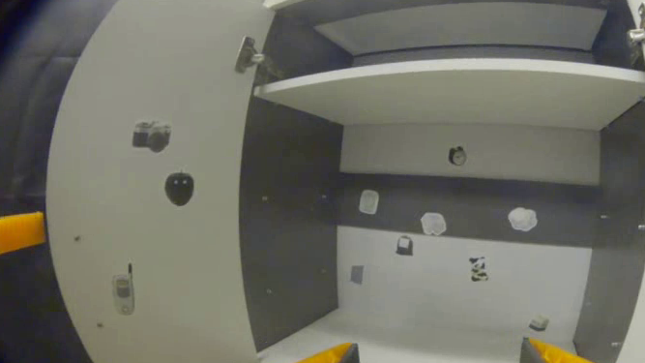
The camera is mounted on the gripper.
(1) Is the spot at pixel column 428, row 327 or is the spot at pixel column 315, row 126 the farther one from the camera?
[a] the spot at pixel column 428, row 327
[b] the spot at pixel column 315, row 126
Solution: b
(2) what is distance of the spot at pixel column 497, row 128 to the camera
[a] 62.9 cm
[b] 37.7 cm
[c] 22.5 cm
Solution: b
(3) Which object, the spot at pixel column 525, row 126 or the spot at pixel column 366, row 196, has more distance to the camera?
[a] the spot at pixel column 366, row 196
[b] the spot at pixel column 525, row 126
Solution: a
